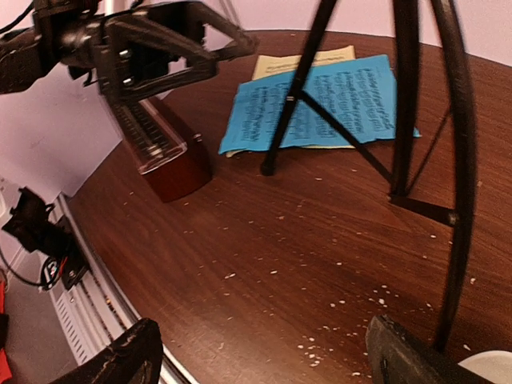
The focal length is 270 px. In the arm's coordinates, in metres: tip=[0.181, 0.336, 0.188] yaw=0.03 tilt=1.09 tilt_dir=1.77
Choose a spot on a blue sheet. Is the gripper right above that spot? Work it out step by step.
Blue sheet: at (356, 90)
Where the gripper would land: (324, 352)
Offset right in the image ≈ 0.115 m
Offset up in the image ≈ 0.373 m
Image right, in the arm's axes = (cos(yaw), sin(yaw)) = (cos(0.03), sin(0.03)) = (1.000, 0.030)
Image up, in the arm's axes = (-sin(yaw), cos(yaw)) = (-0.030, 1.000)
Move = offset right · image right + offset up · image up = 0.115 · (1.000, 0.030) + 0.373 · (-0.030, 1.000) = (0.104, 0.376) m
Goal = tip + move = (0.181, 0.336) + (0.104, 0.376) = (0.285, 0.712) m
Distance to move = √(0.104² + 0.376²) = 0.390 m
Lined up (within 0.02 m)? 0.390 ≥ 0.02, so no
